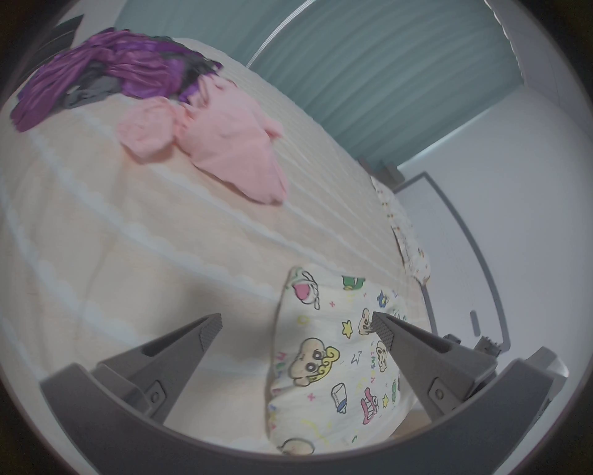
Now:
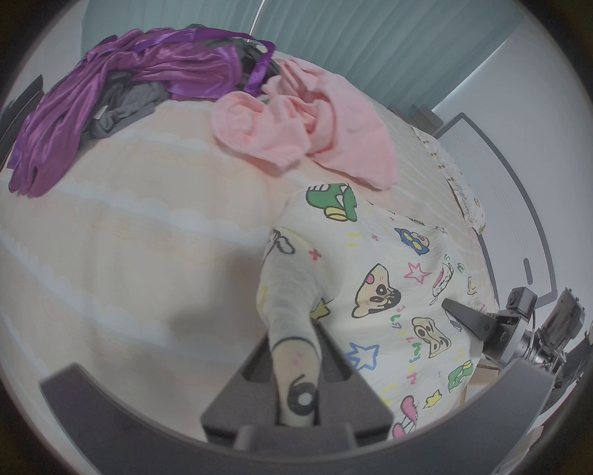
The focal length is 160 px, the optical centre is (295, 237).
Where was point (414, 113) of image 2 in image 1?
[380, 168]
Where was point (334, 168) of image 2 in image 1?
[205, 169]
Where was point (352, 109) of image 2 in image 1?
[230, 116]
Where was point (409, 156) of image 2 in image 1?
[344, 194]
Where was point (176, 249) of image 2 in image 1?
[53, 191]
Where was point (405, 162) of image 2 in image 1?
[333, 196]
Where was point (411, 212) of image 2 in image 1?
[304, 236]
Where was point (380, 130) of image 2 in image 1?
[258, 138]
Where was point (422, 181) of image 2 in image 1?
[350, 218]
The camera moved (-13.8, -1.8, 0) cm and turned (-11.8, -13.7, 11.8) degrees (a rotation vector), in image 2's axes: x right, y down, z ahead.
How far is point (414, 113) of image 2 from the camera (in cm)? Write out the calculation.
Match in image 1: (380, 168)
Lens distortion: too large to triangulate
Depth by eye ≈ 106.8 cm
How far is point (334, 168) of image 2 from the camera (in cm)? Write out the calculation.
Match in image 1: (205, 169)
Lens distortion: too large to triangulate
Depth by eye ≈ 18.1 cm
